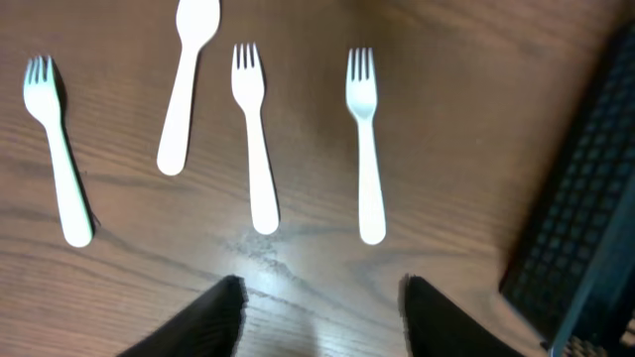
Question: Along the camera's left-right direction, which way would the spoon handle at (175, 137) have to move to get closer to the white utensil handle at (371, 199): right or left?
A) left
B) right
Answer: B

Question: If a card slides sideways across the lens and the spoon handle at (175, 137) is still visible after the white utensil handle at (371, 199) is hidden, which side did the card come from, left or right?
A) right
B) left
Answer: A

